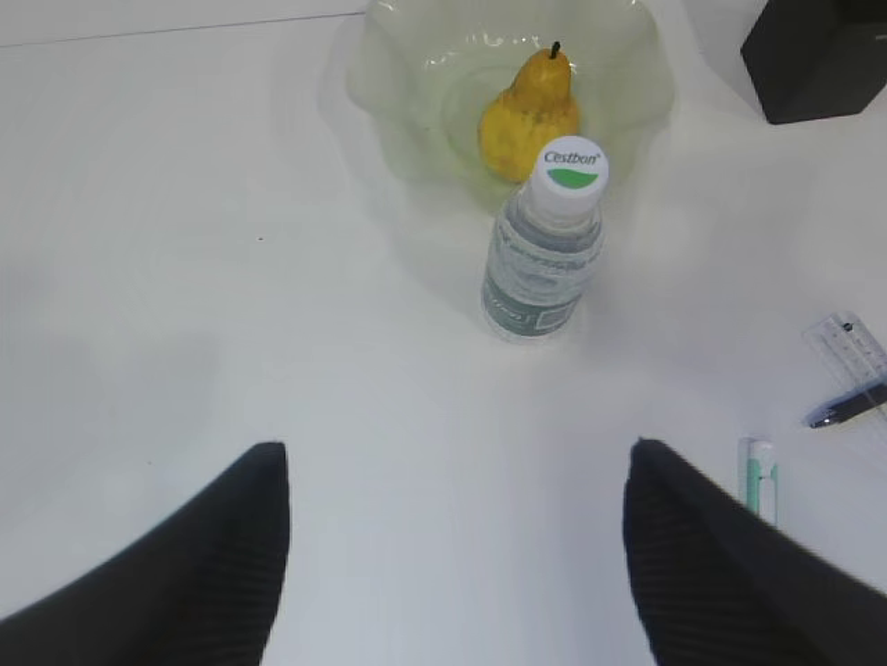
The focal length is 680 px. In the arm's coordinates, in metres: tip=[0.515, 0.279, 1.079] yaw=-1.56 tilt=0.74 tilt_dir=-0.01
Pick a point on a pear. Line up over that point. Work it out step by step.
Pear: pixel (528, 118)
Spot straight below the gripper: (437, 549)
Error right in the picture ≈ 0.053 m
Error up in the picture ≈ 0.256 m
Picture right, in the arm's axes = (cos(yaw), sin(yaw)) = (cos(-1.56), sin(-1.56)) = (0.011, -1.000)
Picture up, in the arm's axes = (-sin(yaw), cos(yaw)) = (1.000, 0.011)
Move = error right * picture right + error up * picture up = 0.053 * (0.011, -1.000) + 0.256 * (1.000, 0.011) = (0.257, -0.050) m
New position = tip + move = (0.515, 0.279) + (0.257, -0.050) = (0.772, 0.229) m
Length of the move = sqrt(0.257^2 + (-0.050)^2) = 0.262 m
Lined up already (within 0.02 m)? 0.262 >= 0.02, so no
